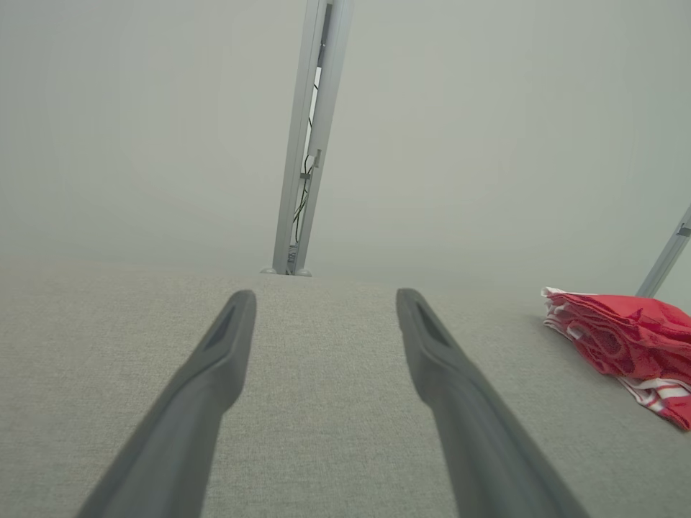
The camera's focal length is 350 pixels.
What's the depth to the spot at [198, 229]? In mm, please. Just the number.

702

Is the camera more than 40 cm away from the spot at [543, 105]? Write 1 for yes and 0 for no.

1

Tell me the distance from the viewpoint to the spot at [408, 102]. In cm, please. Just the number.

69.3

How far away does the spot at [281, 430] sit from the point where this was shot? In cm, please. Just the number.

23.8

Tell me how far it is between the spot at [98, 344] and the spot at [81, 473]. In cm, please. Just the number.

11.8

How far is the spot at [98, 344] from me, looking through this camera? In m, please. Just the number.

0.276

